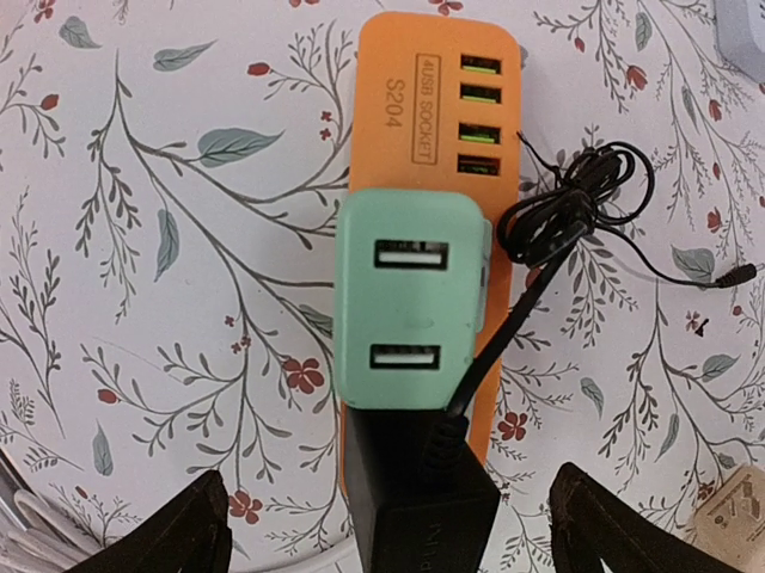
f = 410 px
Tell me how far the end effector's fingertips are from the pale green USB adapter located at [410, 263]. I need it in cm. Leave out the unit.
5.8
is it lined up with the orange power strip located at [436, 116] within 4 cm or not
No.
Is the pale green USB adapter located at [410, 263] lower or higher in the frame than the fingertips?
Higher.
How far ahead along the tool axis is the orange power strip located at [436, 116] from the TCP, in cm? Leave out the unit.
5.6
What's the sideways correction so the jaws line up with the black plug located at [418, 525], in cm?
right 0.6
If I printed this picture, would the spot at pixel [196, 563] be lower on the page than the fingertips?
Yes.
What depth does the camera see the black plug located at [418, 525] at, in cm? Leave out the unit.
7.8
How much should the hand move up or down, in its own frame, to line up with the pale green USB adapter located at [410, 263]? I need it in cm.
up 5.3
